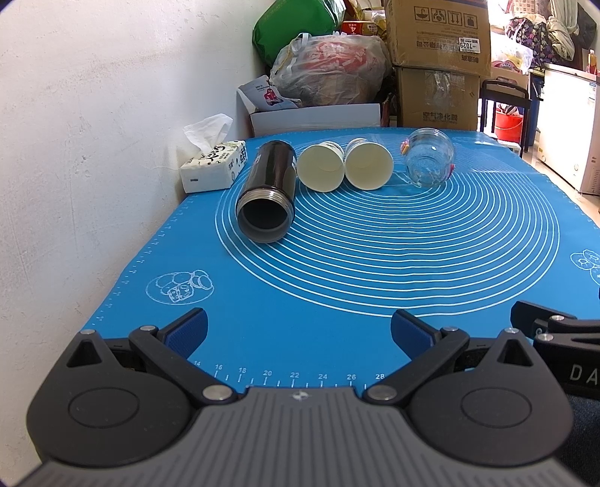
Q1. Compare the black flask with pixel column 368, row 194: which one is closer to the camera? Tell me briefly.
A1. It's the black flask.

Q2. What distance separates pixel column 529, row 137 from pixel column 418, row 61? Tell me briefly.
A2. Approximately 85.4 inches.

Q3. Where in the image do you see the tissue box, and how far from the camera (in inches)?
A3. column 214, row 169, 17.0 inches

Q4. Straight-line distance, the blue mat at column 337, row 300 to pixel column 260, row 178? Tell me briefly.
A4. They're about 6.4 inches apart.

